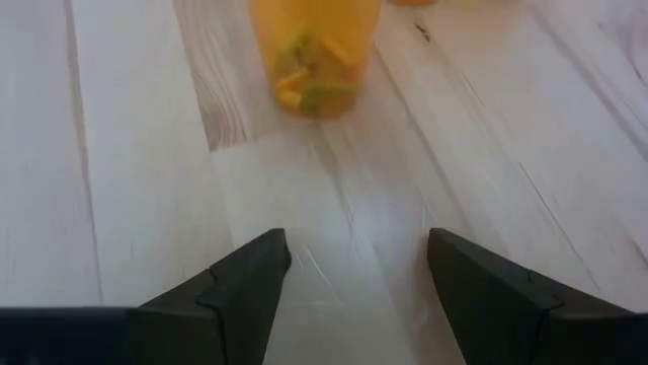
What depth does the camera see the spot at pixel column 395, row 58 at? 11.9 cm, roughly.
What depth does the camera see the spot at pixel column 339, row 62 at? 10.8 cm, roughly.
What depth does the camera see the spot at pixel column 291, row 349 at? 8.8 cm, roughly.
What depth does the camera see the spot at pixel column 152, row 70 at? 11.4 cm, roughly.
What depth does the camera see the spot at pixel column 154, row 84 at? 11.2 cm, roughly.
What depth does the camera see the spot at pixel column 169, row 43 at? 11.8 cm, roughly.
